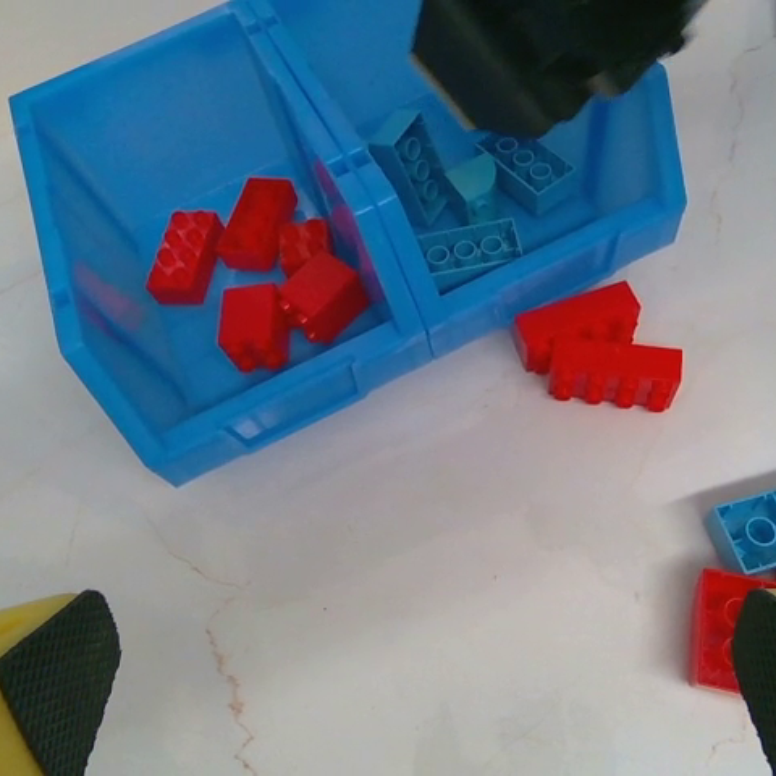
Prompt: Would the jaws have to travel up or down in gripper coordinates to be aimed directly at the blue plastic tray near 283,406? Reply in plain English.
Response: It's down.

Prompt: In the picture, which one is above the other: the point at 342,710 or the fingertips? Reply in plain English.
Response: In the picture, the fingertips are above the point at 342,710.

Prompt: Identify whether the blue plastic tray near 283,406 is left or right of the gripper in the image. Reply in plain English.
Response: Pretty sure it's left.

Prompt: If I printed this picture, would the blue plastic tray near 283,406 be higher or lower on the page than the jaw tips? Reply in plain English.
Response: In the picture, the blue plastic tray near 283,406 appears higher than the jaw tips.

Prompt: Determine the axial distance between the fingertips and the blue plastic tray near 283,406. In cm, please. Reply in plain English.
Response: I'd say 21.5cm.

